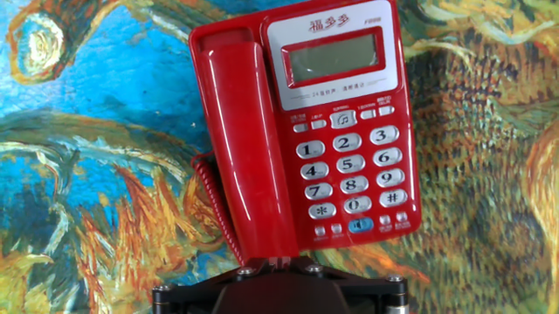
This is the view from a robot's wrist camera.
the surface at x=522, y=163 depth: 14.0 inches
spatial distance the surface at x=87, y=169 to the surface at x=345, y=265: 10.3 inches
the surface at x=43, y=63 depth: 14.5 inches
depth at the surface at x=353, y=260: 14.6 inches
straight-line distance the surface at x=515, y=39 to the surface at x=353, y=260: 9.6 inches
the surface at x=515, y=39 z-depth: 13.7 inches
